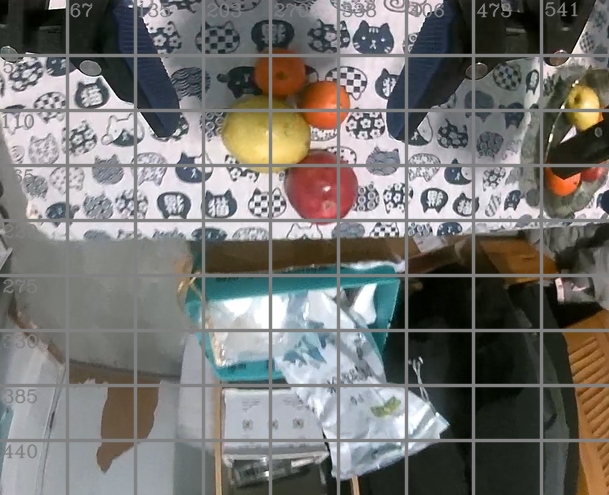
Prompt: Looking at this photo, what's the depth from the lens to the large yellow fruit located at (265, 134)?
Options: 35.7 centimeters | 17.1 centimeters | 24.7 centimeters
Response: 24.7 centimeters

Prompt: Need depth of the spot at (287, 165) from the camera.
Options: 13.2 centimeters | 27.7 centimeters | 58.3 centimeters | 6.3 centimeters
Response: 27.7 centimeters

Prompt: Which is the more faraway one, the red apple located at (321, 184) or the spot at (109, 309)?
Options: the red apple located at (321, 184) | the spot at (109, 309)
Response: the spot at (109, 309)

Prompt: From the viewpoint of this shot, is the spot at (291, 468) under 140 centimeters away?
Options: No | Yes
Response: Yes

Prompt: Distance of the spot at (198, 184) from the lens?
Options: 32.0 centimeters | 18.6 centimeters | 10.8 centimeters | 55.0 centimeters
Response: 32.0 centimeters

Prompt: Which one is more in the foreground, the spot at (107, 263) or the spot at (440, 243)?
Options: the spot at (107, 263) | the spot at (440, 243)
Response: the spot at (440, 243)

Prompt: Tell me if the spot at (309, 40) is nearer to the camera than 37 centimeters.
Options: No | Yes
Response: Yes

